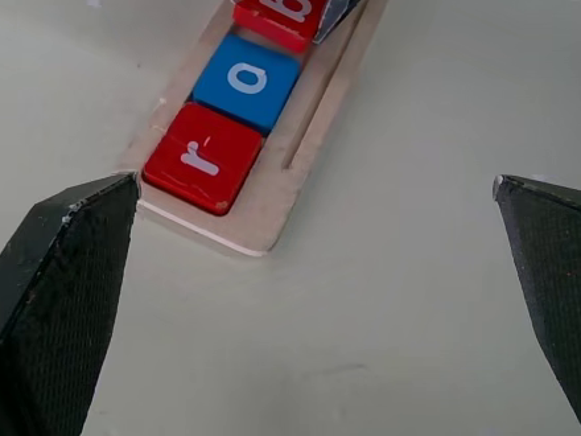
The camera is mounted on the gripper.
**What is the direct line distance between the blue block seen at column 246, row 83 and the red tile seen at column 201, row 163? Reply in plain English.**
From the blue block seen at column 246, row 83 to the red tile seen at column 201, row 163 it is 3.5 centimetres.

**I'd like to know the width of the blue block seen at column 246, row 83. Reply in plain English.**
The blue block seen at column 246, row 83 measures 3.1 centimetres across.

**Can you estimate how wide the red tile seen at column 201, row 163 actually is? Reply in plain English.**
The red tile seen at column 201, row 163 measures 3.1 centimetres across.

